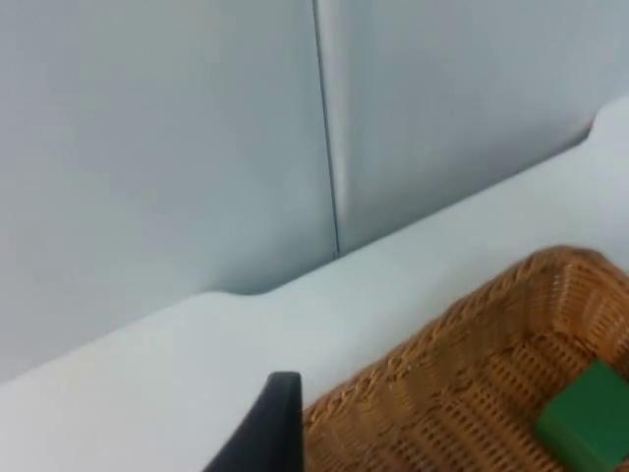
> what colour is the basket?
brown
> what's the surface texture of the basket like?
woven, wicker-like
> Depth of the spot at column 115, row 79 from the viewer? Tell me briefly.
About 33.0 cm from the camera.
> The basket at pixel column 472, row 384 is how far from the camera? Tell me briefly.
Looks like 43.5 cm.
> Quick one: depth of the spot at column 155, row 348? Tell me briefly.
The spot at column 155, row 348 sits about 48.6 cm away.
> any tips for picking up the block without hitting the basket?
come straight down, clear of the rim
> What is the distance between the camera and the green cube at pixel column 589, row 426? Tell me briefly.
Around 36.3 cm.
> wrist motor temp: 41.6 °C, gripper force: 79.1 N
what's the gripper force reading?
The gripper force reads 79.1 N.
